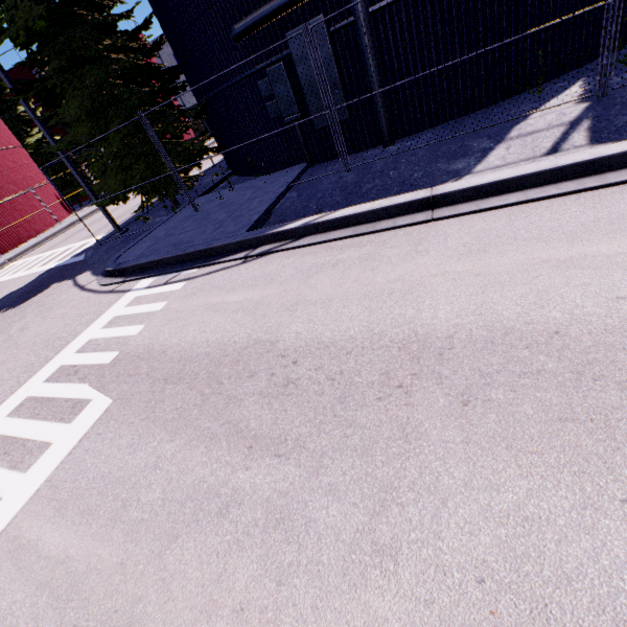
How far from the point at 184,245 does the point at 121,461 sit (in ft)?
20.0

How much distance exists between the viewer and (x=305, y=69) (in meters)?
9.10

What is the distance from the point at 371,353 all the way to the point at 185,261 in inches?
239

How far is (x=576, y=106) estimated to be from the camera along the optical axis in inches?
269

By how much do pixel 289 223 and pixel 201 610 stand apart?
609 cm

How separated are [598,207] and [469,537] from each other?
4.28m

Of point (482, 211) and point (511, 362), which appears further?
point (482, 211)

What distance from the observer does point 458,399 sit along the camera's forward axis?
9.18 feet

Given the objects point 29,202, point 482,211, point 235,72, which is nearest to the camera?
point 482,211

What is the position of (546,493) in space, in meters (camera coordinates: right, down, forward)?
(1.46, 1.13, 2.08)

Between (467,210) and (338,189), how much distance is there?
13.2ft

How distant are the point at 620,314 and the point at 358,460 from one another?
2573 mm

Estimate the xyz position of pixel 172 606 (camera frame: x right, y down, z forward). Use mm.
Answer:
(-992, 2069, 2301)

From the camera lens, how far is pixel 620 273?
3259 millimetres

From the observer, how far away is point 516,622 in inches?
66.8

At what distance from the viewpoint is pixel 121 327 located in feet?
21.3

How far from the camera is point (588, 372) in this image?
260 cm

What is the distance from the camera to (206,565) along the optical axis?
2.44 metres

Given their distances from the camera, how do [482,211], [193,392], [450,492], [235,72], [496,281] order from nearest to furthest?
[450,492] < [496,281] < [193,392] < [482,211] < [235,72]

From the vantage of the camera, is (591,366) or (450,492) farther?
(591,366)

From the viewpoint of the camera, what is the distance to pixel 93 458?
12.5 ft

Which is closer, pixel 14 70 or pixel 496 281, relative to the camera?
pixel 496 281

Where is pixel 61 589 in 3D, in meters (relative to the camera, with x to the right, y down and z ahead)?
(-2.08, 2.28, 2.68)
